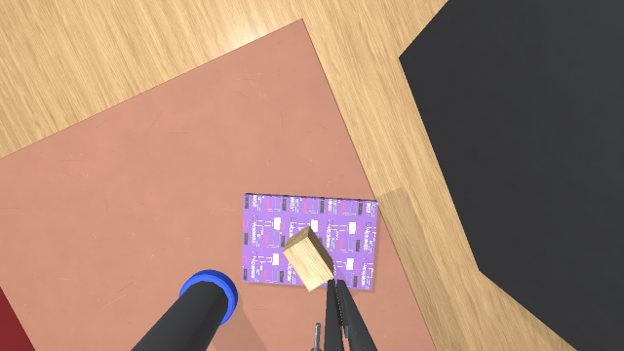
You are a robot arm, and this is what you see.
Question: Estimate the camera's range to the bolt at [317, 337]. I need it in millimetres.
Answer: 446 millimeters

Question: Which one is more distant from the lens: the book at [328, 221] or the spot at pixel [390, 199]?
Answer: The spot at pixel [390, 199]

Question: Estimate the depth separation of the spot at pixel [584, 264] relative to the block at [309, 258]. I need it in millimetres.
Answer: 186 millimeters

Question: what's the real distance the book at [328, 221] to the spot at pixel [519, 282]
I need it in millimetres.
Answer: 783 millimeters

Question: Which one is farther, camera-wise: the spot at pixel [452, 216] or the spot at pixel [519, 282]?
Answer: The spot at pixel [452, 216]

Question: how far is the bolt at [317, 337] from the spot at pixel [363, 42] in real life
I need it in millimetres.
Answer: 998 millimeters

Question: Quick one: depth of the spot at pixel [14, 100]? I need it in millimetres.
Answer: 1143 millimeters

